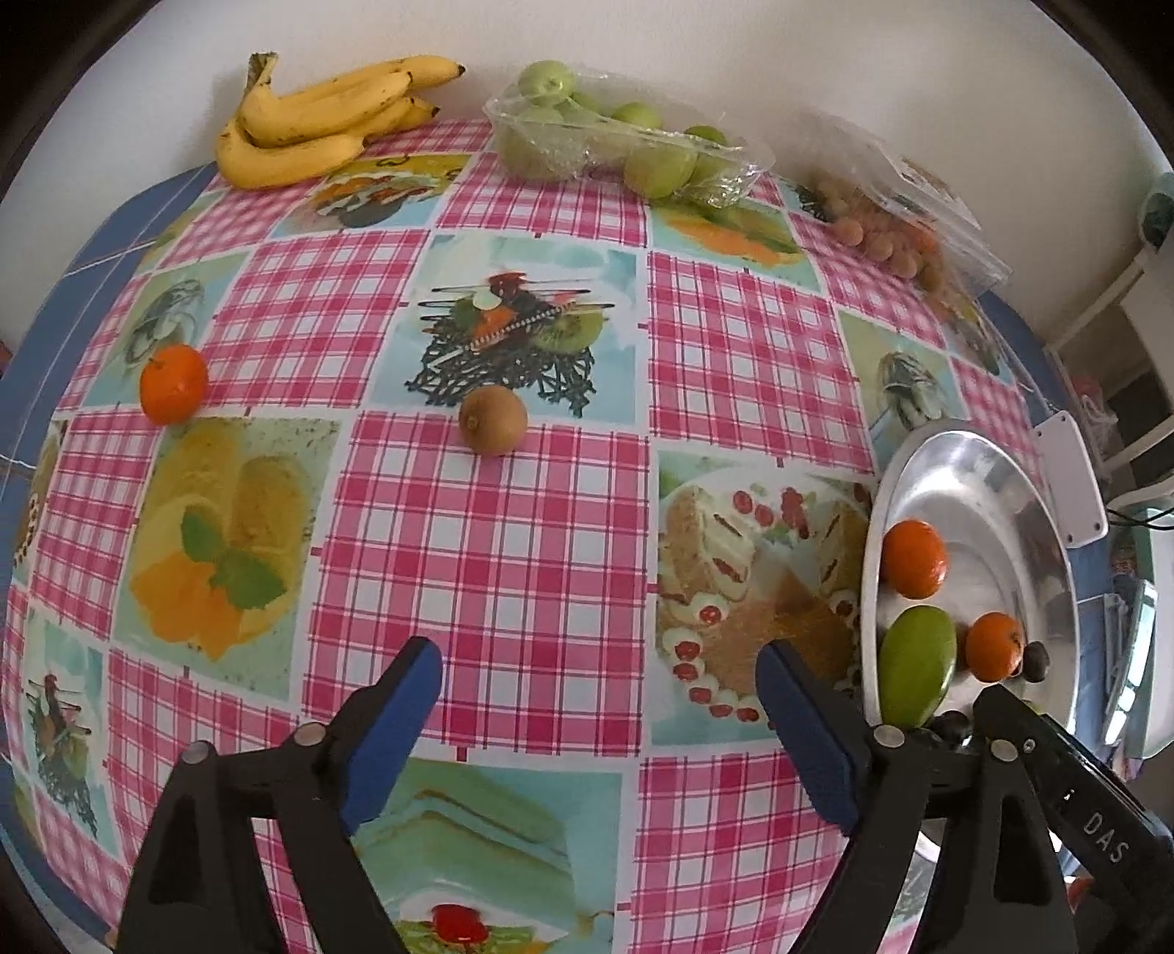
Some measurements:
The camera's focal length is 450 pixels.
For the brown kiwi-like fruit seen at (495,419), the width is 1.0 inches.
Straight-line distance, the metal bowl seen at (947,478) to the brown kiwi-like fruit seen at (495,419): 9.3 inches.
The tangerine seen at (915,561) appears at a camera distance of 6.0 inches.
